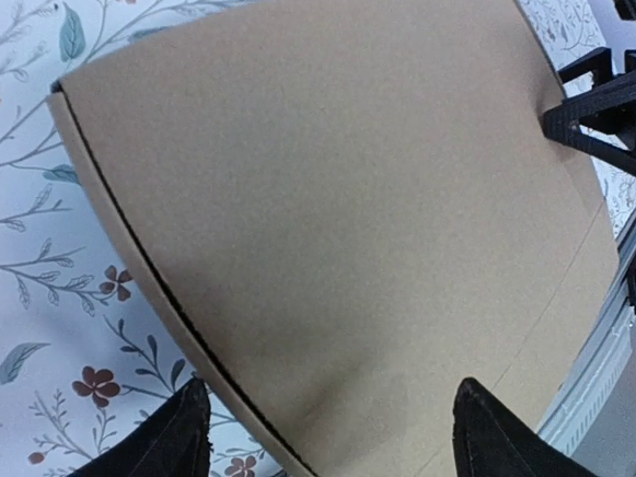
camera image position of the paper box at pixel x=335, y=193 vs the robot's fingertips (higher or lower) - higher
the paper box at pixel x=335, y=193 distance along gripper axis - 0.05 meters
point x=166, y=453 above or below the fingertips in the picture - below
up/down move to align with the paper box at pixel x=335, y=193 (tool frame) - 0.04 meters up
